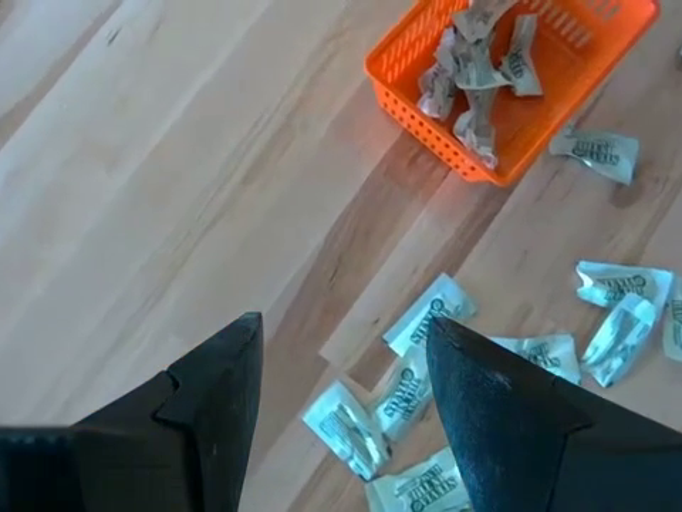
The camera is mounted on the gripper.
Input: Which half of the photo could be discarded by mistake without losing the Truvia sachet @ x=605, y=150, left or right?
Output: left
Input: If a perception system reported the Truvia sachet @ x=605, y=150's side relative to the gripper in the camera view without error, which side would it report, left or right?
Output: right
